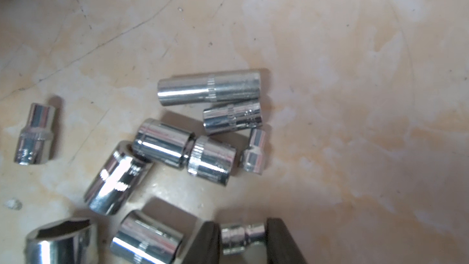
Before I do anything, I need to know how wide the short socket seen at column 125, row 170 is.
0.016 metres

